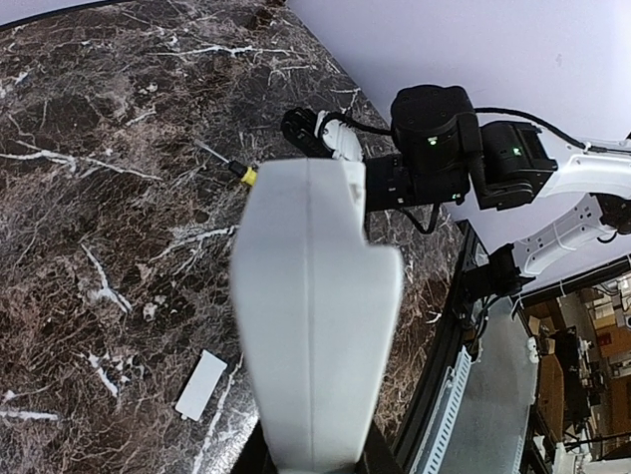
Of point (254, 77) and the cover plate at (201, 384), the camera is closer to the cover plate at (201, 384).
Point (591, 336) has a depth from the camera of 143.0 inches.
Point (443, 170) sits 11.3 inches from the camera.
